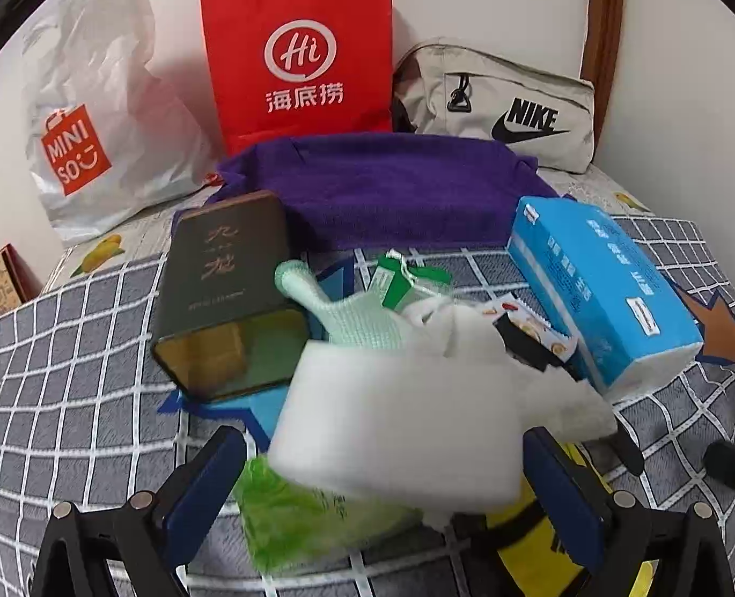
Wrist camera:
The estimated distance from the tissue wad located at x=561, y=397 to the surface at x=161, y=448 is 20.4 centimetres.
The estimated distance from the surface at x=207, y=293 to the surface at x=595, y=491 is 16.9 centimetres.
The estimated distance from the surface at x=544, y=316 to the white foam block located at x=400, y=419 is 16.8 centimetres.
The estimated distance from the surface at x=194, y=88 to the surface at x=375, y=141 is 27.3 centimetres.
